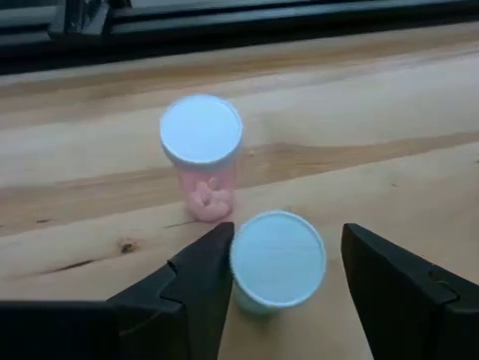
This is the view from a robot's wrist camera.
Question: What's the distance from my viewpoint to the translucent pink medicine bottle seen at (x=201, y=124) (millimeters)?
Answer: 99 millimeters.

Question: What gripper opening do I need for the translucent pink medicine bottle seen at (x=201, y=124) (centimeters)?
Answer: 2.0 centimeters.

